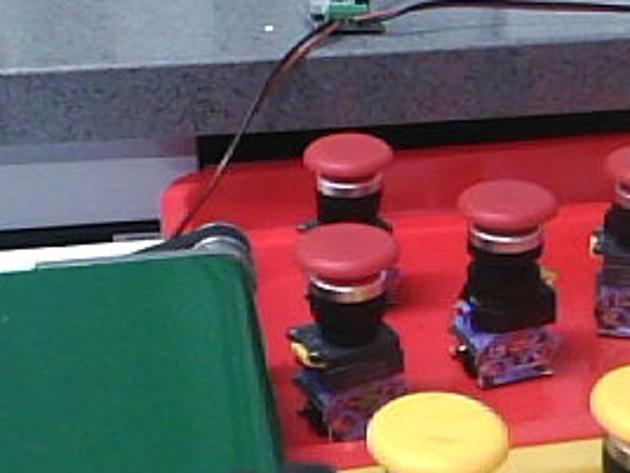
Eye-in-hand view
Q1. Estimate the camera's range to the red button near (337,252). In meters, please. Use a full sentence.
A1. In this image, the depth of the red button near (337,252) is roughly 0.407 m.

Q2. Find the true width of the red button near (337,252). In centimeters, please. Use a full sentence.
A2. A gripper closing on the red button near (337,252) needs an opening of about 3.6 cm.

